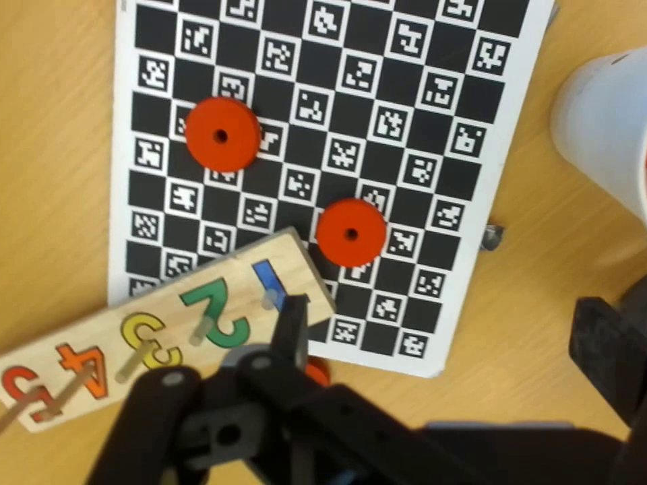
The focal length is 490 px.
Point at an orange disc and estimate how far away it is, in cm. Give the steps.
Position in the image: (222, 125)
Edges: (185, 134), (261, 134)
Span in pixels = 261 - 185 = 76 px
Actual span ≈ 3.7 cm
Distance from the camera = focal length * actual span / span in pixels = 490 * 3.7 / 76 = 23.9 cm
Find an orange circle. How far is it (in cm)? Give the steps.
Position in the image: (350, 228)
Edges: (316, 233), (385, 233)
Span in pixels = 385 - 316 = 69 px
Actual span ≈ 3.6 cm
Distance from the camera = focal length * actual span / span in pixels = 490 * 3.6 / 69 = 25.6 cm
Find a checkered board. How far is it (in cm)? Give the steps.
Position in the image: (381, 83)
Edges: (112, 176), (496, 188)
Span in pixels = sqrt((496 - 112)^2 + (188 - 176)^2) = 384 px
Actual span ≈ 20.1 cm
Distance from the camera = focal length * actual span / span in pixels = 490 * 20.1 / 384 = 25.6 cm
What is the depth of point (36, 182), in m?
0.270
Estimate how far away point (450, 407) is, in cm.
32.7
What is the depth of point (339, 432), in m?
0.085
